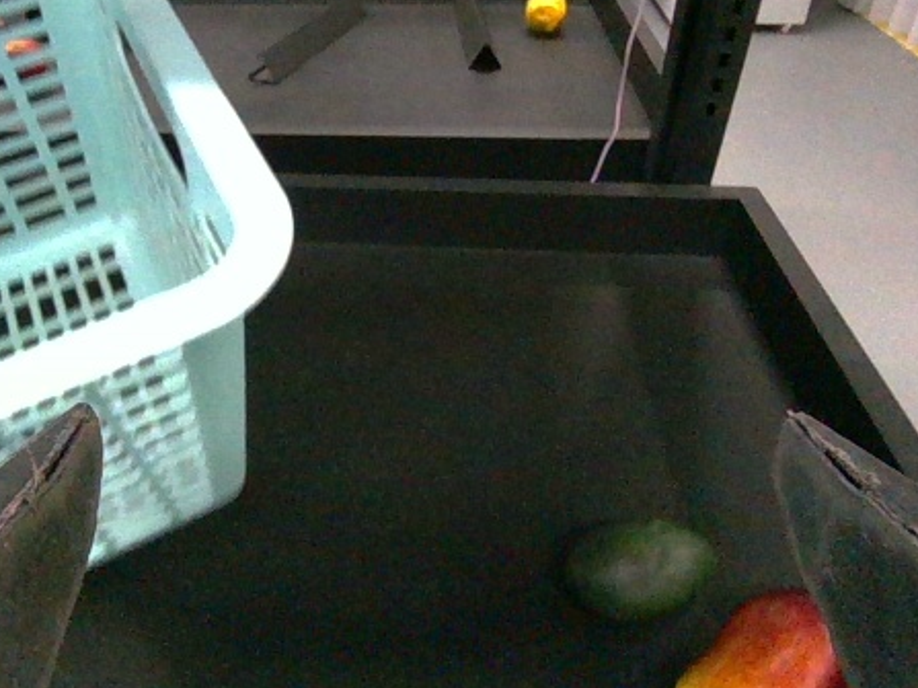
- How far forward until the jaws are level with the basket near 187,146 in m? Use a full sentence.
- Projected onto the approach axis, the distance from the fingertips to the basket near 187,146 comes to 0.181 meters.
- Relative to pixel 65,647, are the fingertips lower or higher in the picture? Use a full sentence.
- In the picture, the fingertips appear higher than pixel 65,647.
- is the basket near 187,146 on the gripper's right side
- no
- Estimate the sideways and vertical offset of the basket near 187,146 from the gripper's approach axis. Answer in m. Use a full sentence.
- The gripper should go 0.070 meters to the left and 0.036 meters down.
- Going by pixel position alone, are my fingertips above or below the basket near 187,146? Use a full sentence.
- In the picture, the fingertips are below the basket near 187,146.
